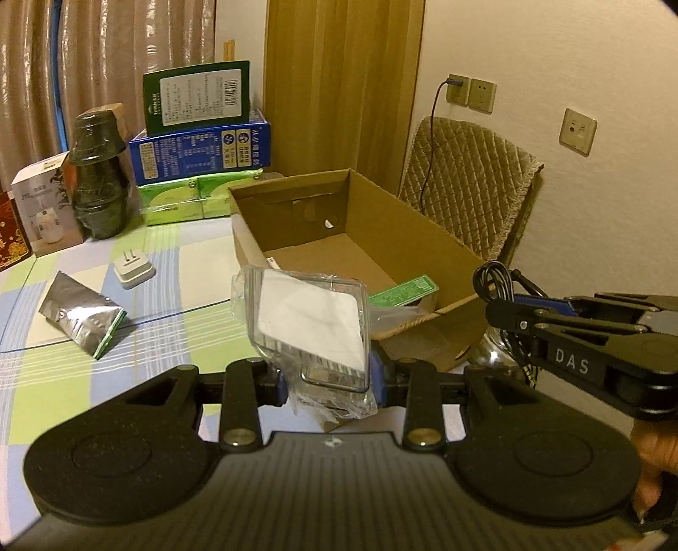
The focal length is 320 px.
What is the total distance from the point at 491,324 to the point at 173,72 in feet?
1.929

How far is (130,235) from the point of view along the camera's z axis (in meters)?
0.543

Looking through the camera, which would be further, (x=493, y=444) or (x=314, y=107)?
(x=314, y=107)

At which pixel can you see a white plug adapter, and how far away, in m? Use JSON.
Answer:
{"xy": [134, 269], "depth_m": 0.425}

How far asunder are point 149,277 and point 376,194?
1.253 ft

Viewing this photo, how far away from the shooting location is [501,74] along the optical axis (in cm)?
60.6

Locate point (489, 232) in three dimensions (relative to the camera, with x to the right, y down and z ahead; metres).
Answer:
(0.386, -0.094, 0.713)

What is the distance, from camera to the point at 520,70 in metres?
0.553

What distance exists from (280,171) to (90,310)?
62.3 cm

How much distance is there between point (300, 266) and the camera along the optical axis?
1.638 feet

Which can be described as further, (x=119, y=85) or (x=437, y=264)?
(x=119, y=85)

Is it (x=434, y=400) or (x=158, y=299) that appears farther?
(x=158, y=299)

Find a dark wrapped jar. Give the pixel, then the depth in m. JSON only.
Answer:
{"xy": [99, 174], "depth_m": 0.454}

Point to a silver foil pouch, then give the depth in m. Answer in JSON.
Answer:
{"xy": [81, 313], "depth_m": 0.325}

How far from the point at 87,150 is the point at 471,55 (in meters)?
0.929

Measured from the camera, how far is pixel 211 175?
1.817 feet

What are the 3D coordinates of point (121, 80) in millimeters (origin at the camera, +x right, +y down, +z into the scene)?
(-958, -861, 1001)

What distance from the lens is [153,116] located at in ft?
1.492

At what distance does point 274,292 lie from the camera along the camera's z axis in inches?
5.78

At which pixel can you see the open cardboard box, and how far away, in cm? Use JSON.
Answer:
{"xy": [423, 241], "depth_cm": 39.8}

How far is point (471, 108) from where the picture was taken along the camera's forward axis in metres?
0.730

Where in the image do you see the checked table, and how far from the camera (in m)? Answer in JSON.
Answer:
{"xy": [177, 338], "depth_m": 0.366}
